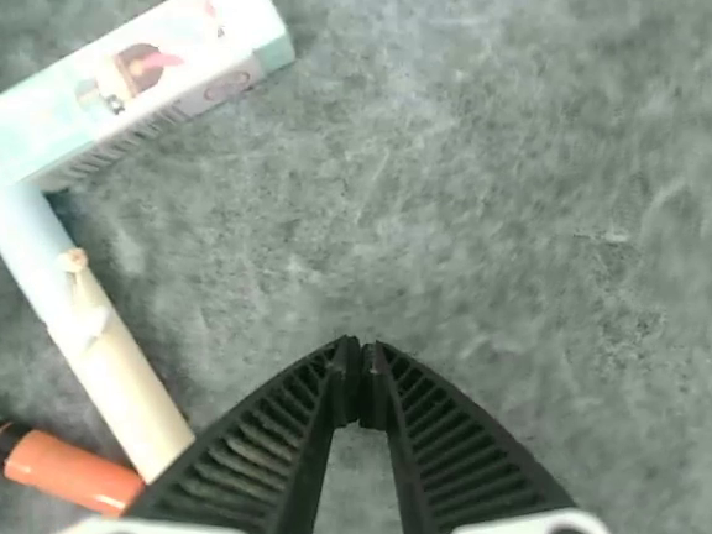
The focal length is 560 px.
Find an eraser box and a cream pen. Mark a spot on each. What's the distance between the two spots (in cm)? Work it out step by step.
Eraser box: pixel (137, 79), depth ≈ 10.2 cm
Cream pen: pixel (118, 375), depth ≈ 10.8 cm
Difference in the image plane ≈ 5.5 cm
Depth difference = 10.8 - 10.2 = 0.6 cm
Distance = √(difference in the image plane² + depth difference²) = √(5.5² + 0.6²) = 5.5 cm
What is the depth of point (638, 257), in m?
0.12
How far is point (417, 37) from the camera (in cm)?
11.7
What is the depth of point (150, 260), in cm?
11.5
